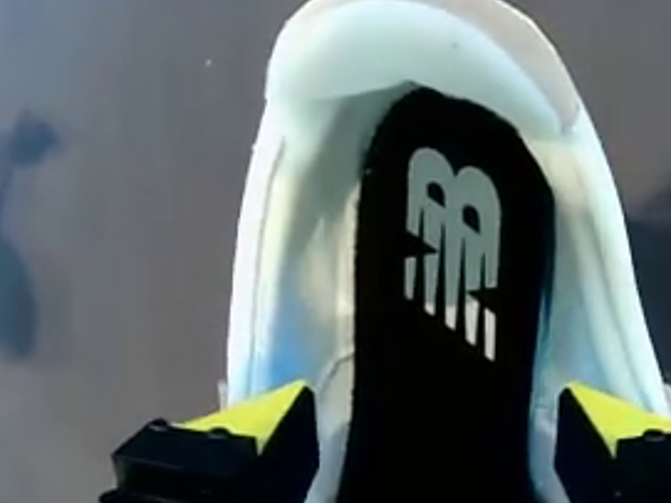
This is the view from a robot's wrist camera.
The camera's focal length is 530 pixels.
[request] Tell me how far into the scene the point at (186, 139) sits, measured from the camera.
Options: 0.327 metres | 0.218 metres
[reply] 0.218 metres
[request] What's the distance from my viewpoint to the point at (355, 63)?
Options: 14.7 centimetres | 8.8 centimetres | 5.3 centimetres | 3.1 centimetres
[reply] 8.8 centimetres
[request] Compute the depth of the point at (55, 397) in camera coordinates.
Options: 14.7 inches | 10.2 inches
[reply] 10.2 inches
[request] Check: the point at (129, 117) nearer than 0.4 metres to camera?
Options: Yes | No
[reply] Yes
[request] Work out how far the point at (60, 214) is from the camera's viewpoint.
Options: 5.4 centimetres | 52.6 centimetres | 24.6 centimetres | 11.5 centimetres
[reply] 24.6 centimetres
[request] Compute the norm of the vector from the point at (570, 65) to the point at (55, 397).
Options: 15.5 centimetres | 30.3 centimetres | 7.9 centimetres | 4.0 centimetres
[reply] 30.3 centimetres
